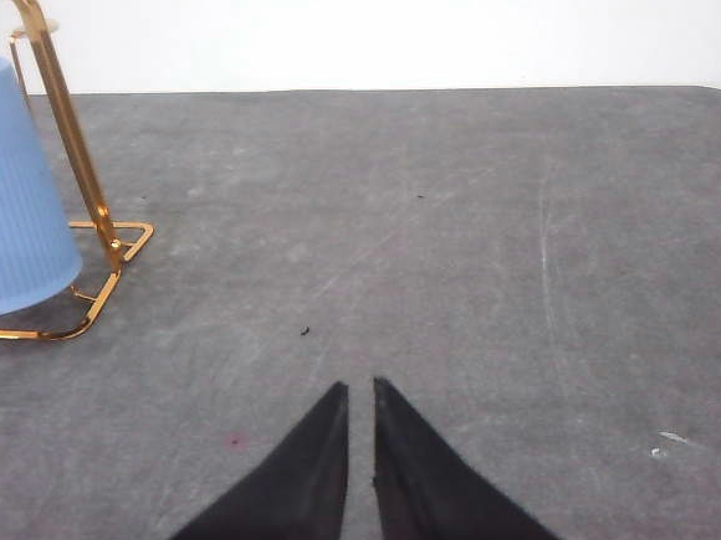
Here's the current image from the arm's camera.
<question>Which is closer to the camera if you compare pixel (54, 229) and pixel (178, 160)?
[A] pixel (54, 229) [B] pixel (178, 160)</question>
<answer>A</answer>
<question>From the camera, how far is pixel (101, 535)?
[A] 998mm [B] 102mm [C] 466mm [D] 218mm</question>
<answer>D</answer>
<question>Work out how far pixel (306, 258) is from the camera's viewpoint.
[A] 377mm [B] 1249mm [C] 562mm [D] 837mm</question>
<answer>A</answer>
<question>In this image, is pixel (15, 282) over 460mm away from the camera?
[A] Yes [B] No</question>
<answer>B</answer>
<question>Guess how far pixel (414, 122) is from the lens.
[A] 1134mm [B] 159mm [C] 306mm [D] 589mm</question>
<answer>D</answer>
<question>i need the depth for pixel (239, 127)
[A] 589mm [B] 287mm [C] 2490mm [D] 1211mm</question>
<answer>A</answer>
